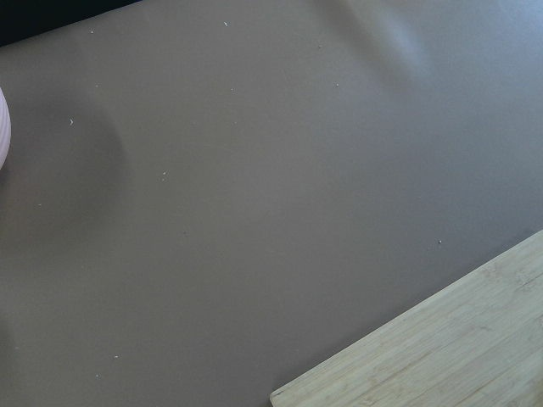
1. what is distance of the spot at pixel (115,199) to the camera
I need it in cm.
40.7 centimetres
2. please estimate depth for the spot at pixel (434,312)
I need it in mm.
377 millimetres
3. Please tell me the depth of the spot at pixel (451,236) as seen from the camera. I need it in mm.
412 millimetres
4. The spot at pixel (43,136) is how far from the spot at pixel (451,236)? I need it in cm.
44.8 centimetres
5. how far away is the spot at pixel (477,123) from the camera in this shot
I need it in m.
0.457 metres
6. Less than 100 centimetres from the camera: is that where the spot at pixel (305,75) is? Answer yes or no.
yes
